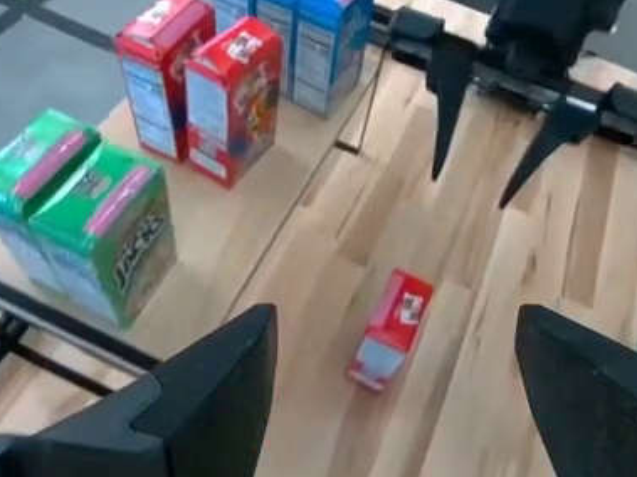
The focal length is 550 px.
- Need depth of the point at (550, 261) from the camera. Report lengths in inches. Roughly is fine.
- The point at (550, 261) sits about 26 in away.
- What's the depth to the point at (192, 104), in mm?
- Estimated at 421 mm.
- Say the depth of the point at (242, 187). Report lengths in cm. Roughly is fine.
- 49 cm, roughly.
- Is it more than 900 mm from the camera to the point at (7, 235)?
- no
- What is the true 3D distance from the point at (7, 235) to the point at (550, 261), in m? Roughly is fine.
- ~0.57 m
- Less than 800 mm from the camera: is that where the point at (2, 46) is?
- no
